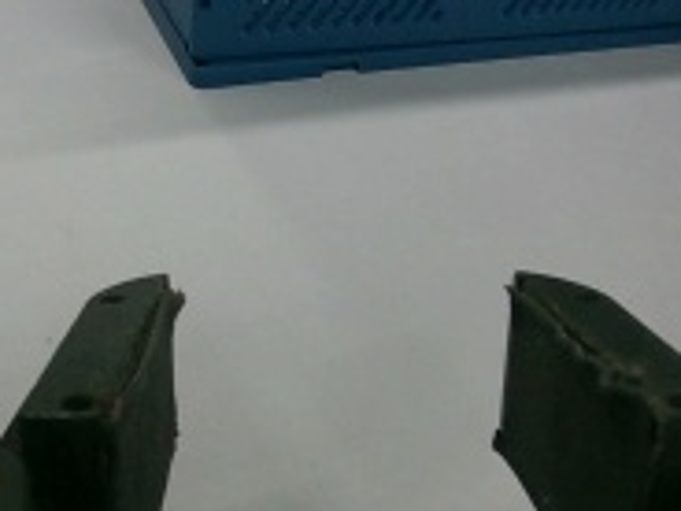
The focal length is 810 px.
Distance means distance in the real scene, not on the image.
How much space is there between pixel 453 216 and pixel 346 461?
77 millimetres

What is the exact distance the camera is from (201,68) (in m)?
0.21

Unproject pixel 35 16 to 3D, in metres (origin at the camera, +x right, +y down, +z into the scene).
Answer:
(-0.088, -0.069, 0.227)

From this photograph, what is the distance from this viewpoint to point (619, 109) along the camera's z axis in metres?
0.25

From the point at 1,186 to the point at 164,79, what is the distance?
0.197 ft

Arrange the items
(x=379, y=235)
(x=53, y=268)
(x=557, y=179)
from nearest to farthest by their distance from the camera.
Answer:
(x=53, y=268) → (x=379, y=235) → (x=557, y=179)

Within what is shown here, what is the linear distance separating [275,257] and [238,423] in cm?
4.4

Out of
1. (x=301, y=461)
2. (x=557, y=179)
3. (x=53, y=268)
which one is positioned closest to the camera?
(x=301, y=461)

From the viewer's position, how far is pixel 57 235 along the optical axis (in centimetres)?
16.5

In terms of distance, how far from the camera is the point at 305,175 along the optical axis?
0.20m

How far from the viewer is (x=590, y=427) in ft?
0.27

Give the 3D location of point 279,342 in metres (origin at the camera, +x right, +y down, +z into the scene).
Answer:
(-0.012, 0.017, 0.156)

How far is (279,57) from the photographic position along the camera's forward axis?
222 millimetres

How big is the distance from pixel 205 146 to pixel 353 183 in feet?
0.12

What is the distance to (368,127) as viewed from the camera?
21.6 centimetres

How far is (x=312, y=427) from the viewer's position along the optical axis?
14.3 cm

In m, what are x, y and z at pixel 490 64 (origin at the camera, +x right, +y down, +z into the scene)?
(0.046, -0.059, 0.255)

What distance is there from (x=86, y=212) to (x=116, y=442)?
111mm

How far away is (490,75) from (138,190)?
0.397 feet

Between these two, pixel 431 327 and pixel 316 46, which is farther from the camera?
pixel 316 46

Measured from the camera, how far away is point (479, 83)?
24.5 cm

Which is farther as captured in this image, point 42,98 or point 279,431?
point 42,98

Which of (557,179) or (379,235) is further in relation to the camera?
(557,179)
